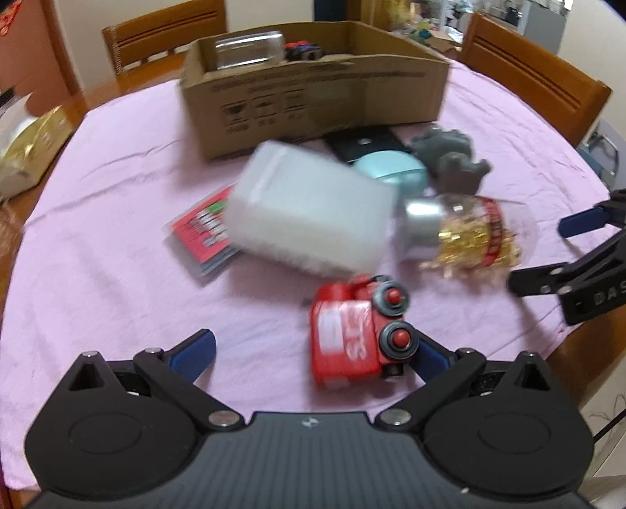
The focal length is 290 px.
- the frosted white container real width: 8 centimetres.
- the red toy train at (362, 336) width estimate: 4 centimetres.
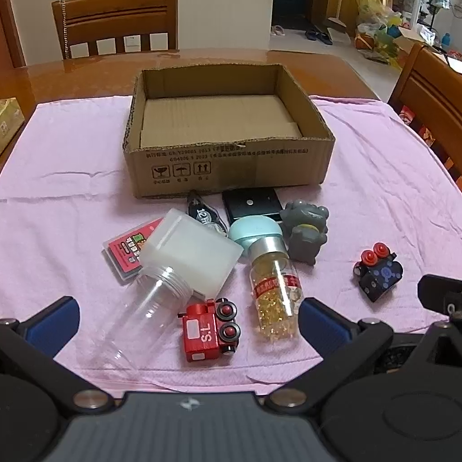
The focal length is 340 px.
- the white container at (182, 244) real width: 6 centimetres.
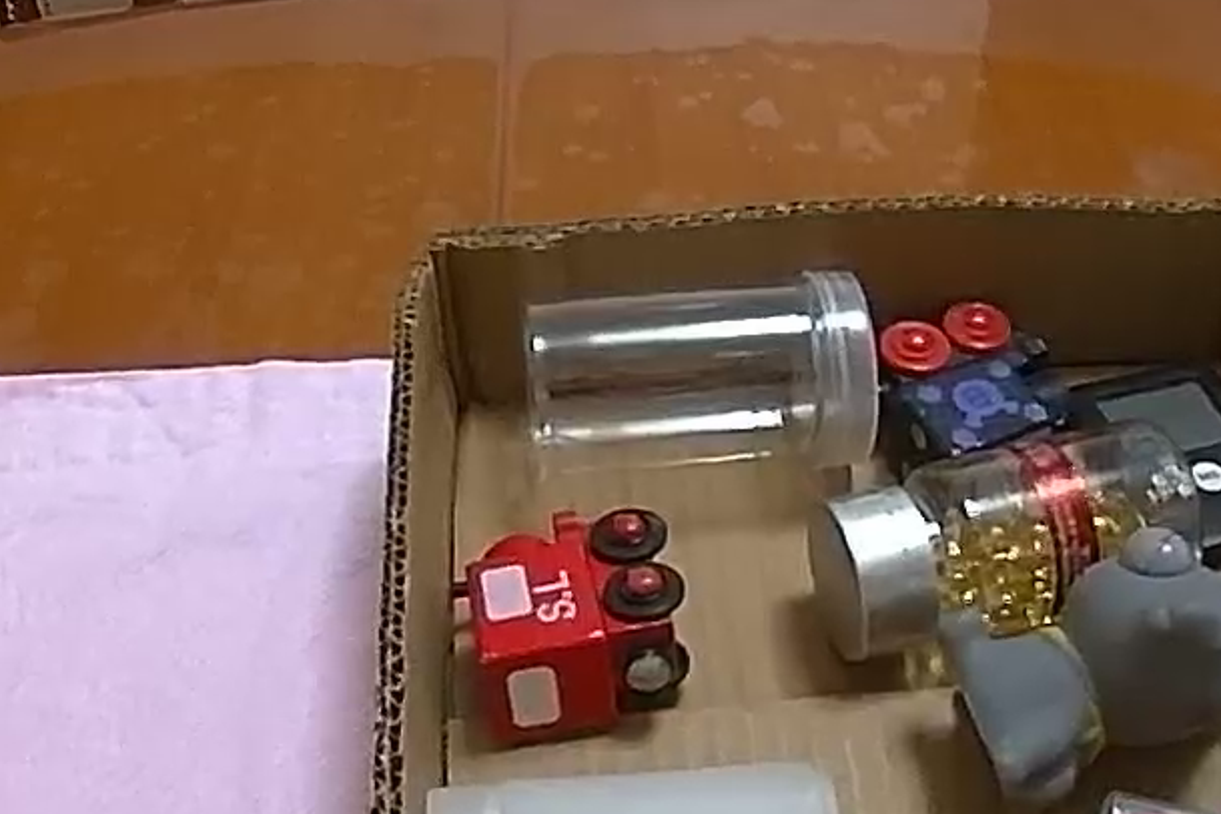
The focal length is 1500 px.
- the red toy truck real width: 5 centimetres.
